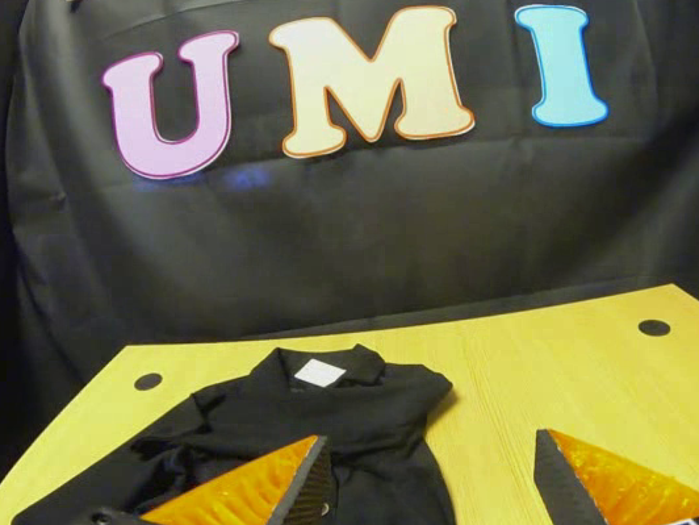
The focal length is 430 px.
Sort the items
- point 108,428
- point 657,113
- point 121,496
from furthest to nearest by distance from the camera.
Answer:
point 657,113
point 108,428
point 121,496

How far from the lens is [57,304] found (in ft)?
2.597

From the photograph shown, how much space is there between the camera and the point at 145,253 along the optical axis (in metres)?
0.819

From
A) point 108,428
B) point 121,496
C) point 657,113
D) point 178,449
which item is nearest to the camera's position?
point 121,496

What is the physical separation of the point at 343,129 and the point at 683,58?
0.760 metres

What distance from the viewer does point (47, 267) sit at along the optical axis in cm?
76.5

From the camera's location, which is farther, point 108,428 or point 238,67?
point 238,67

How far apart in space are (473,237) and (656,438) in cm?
53.8

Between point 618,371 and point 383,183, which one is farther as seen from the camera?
point 383,183

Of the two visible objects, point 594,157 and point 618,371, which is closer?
point 618,371

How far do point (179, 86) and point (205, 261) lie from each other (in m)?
0.393

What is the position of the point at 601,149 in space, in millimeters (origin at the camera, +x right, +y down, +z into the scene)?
(479, -261, 716)

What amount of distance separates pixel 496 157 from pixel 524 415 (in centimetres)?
52.9

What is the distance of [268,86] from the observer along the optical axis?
729 millimetres

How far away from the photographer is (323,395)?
0.510 meters

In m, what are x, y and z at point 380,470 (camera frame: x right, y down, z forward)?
(0.023, 0.223, 0.369)

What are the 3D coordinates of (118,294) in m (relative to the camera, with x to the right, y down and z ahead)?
(-0.506, 0.068, 0.845)

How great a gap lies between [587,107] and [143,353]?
3.283 ft

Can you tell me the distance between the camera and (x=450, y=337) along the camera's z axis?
63.1 cm

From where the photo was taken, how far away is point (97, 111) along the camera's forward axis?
0.732m

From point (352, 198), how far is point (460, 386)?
1.414ft

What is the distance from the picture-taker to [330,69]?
0.718m

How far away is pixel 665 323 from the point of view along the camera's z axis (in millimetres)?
513
